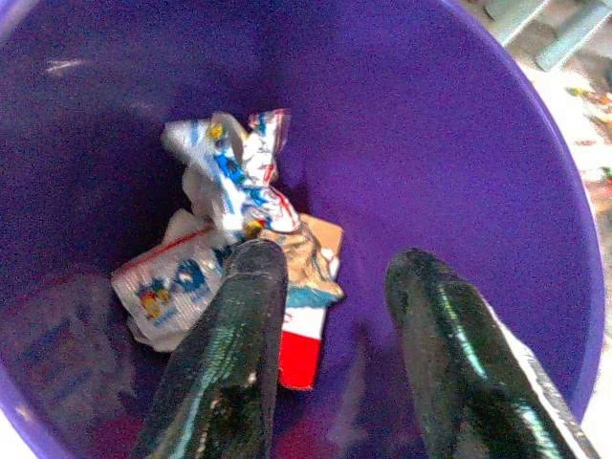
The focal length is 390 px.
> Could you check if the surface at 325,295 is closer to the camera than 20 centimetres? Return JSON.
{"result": false}
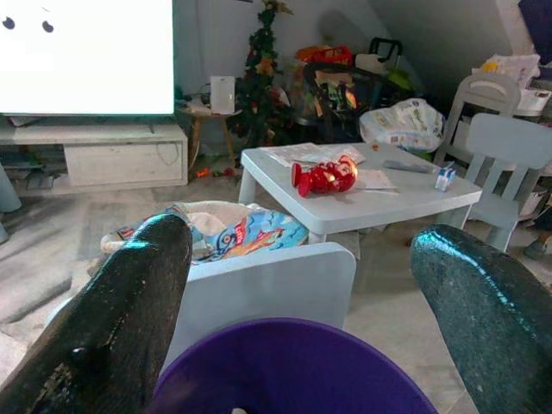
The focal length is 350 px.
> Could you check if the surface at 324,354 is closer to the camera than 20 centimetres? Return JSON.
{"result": false}
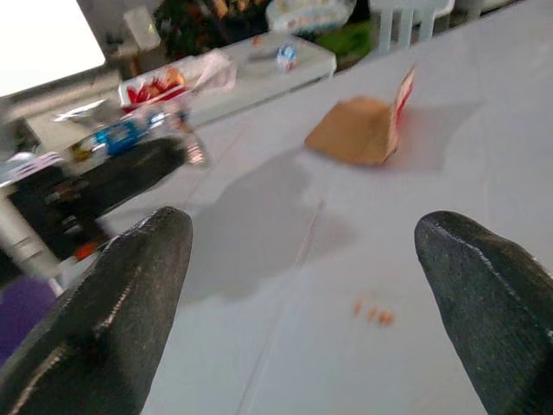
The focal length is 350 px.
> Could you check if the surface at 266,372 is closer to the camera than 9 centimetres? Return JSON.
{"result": false}
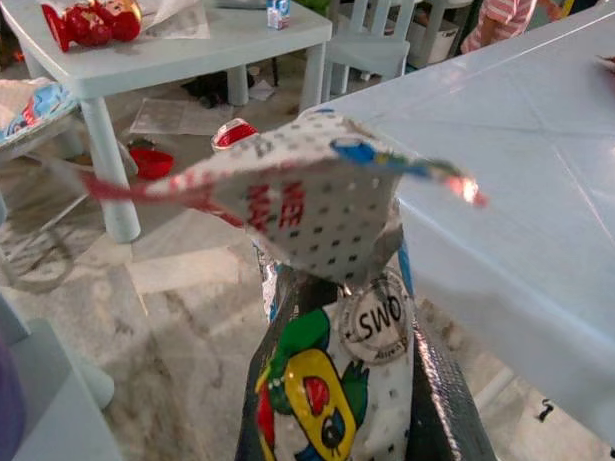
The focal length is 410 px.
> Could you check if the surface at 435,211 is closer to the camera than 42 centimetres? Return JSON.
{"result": true}
